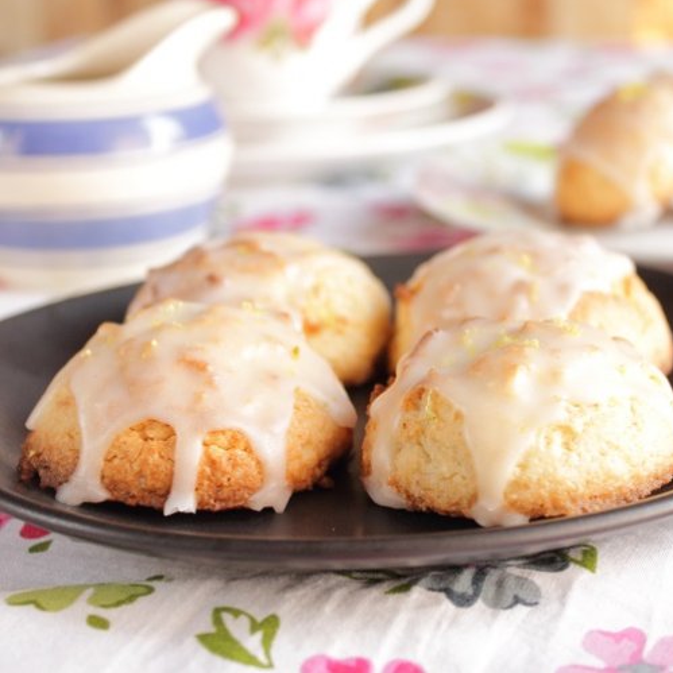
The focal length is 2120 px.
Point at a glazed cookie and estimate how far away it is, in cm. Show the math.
Pixel: (189, 414)
Edges: (30, 428), (345, 398)
Size in the image = √((345 - 30)² + (428 - 398)²) = 316 px
Physical size ≈ 7.6 cm
Depth = focal length · physical size / size in the image = 2120 · 7.6 / 316 = 51.0 cm
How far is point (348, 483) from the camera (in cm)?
51.6
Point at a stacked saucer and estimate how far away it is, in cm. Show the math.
Pixel: (358, 127)
Edges: (236, 151), (501, 105)
Size in the image = √((501 - 236)² + (151 - 105)²) = 269 px
Physical size ≈ 10.3 cm
Depth = focal length · physical size / size in the image = 2120 · 10.3 / 269 = 81.2 cm
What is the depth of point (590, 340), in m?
0.51
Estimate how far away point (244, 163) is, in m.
0.78
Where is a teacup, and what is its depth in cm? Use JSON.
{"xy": [294, 12], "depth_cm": 82.2}
